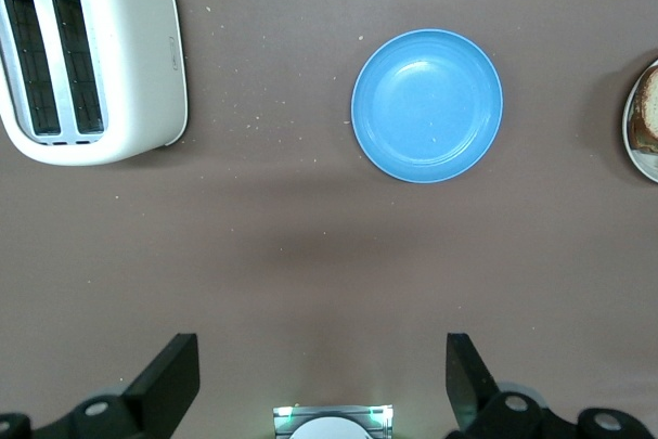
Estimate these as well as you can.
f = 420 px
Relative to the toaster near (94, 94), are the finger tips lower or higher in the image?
The finger tips are lower in the image.

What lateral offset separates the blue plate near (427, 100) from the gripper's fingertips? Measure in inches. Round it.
Something like 4 in to the right.

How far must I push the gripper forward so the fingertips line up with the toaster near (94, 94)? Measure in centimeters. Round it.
28 cm along the approach axis.

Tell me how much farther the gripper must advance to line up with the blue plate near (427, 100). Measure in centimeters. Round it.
Around 41 cm to go.

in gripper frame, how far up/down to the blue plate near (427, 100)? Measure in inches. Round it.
It's 5 in up in the gripper's frame.

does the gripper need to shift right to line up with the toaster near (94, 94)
no

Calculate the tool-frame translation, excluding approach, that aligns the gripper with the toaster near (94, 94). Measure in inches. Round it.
It's 10 in to the left and 5 in up in the gripper's frame.

